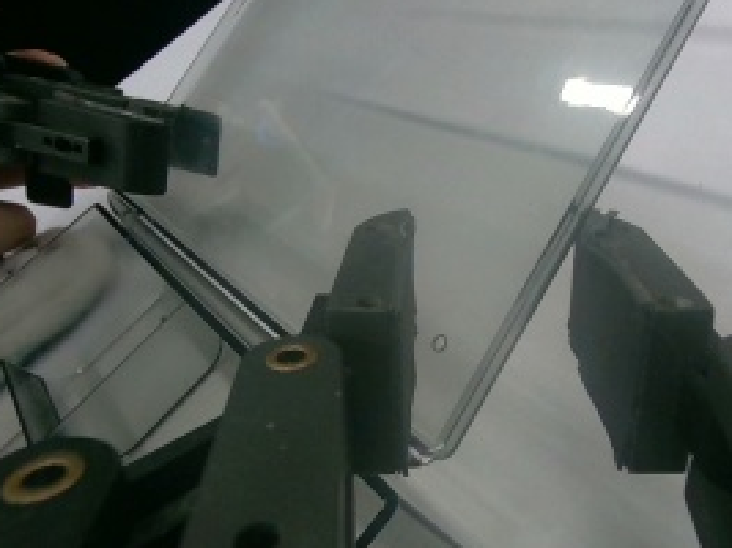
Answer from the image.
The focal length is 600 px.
Q1. How much distance separates the camera from the spot at pixel (9, 406)?
A1. 24.3 centimeters.

Q2. I want to know how far the spot at pixel (588, 445) is from the camera.
A2. 12.4 centimeters.

Q3. Report the point-to-point distance between the spot at pixel (588, 445) and the spot at pixel (94, 146).
A3. 17.3 centimeters.

Q4. Work out how far the spot at pixel (259, 395) is from the camera's viewpoint.
A4. 6.7 centimeters.

Q5. I want to know how far the spot at pixel (17, 398) is from the camera.
A5. 20.3 centimeters.

